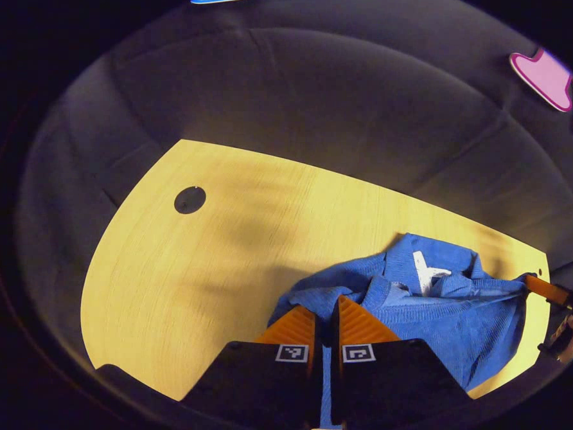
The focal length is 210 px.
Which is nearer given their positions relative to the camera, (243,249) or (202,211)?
(243,249)

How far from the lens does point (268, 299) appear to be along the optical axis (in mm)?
241

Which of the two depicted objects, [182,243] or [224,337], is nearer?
[224,337]

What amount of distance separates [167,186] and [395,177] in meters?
0.42

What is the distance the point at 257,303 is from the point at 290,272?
0.06m

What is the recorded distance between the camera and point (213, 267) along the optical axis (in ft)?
0.86

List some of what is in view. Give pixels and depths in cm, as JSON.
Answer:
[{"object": "blue corduroy garment", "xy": [441, 309], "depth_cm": 19.5}, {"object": "wooden table", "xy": [210, 264], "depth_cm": 26.5}, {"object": "white tag", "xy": [427, 272], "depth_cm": 24.8}]

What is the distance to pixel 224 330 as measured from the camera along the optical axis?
0.698 feet

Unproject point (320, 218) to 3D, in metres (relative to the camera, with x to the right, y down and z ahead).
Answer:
(0.053, 0.006, 0.316)

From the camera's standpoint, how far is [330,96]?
0.22 m

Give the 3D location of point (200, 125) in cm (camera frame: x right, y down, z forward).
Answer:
(-17.6, -19.3, 34.1)

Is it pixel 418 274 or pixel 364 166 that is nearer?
pixel 418 274

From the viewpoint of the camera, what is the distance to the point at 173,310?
221 mm

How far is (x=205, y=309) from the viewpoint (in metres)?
0.23

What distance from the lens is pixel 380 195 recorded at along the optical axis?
1.116 ft

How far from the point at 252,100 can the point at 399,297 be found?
364 millimetres

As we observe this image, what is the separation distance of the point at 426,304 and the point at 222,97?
0.45 meters

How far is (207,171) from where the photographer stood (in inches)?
14.68
